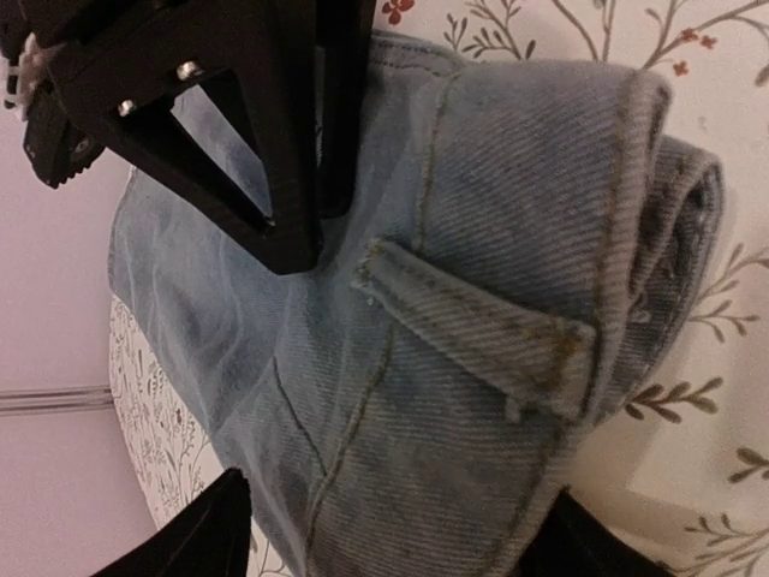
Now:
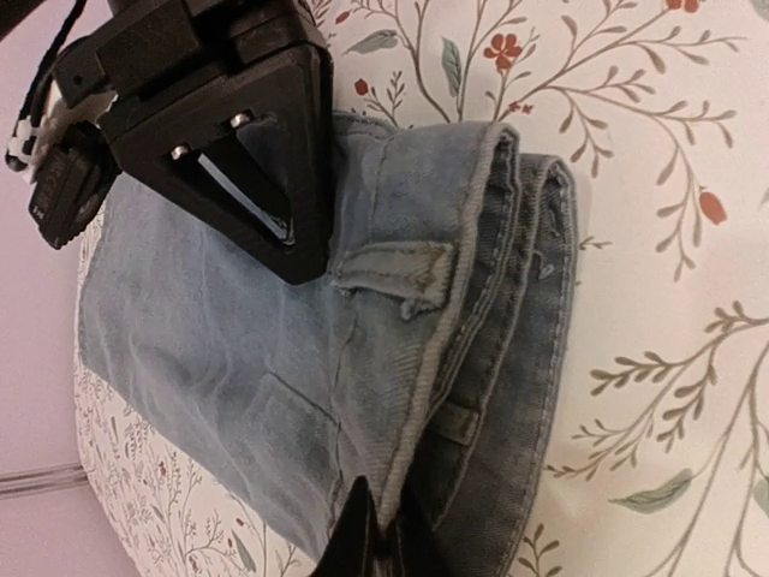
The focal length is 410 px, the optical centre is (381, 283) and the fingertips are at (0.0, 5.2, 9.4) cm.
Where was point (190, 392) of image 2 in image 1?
[194, 357]
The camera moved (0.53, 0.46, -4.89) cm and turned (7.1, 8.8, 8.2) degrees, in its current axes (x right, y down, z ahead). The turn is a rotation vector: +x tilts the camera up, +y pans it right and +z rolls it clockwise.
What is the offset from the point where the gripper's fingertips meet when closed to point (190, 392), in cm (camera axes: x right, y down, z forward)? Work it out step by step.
Match in image 1: (194, 357)
Lens distortion: too large to triangulate
Depth: about 22.1 cm
Right of the camera: about -11.4 cm
Down from the camera: about 6.5 cm
From the fingertips = (right, down, depth) - fingertips = (-11.4, 6.5, 22.1) - (0.0, 5.2, 9.4) = (-11.4, 1.3, 12.7) cm
Between the fingers? no
